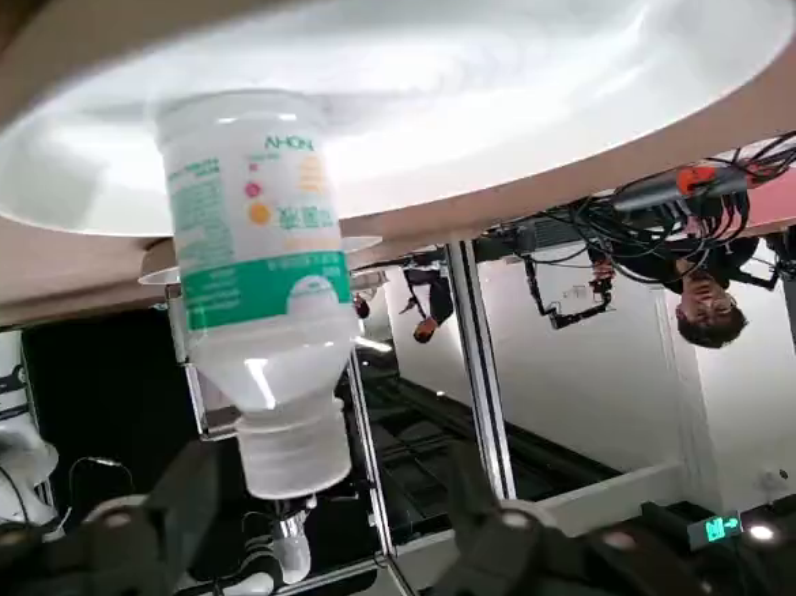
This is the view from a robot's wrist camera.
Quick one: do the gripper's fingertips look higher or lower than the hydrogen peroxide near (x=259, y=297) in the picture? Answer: Lower
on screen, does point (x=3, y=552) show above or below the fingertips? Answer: Below
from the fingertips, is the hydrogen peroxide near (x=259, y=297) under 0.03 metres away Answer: Nope
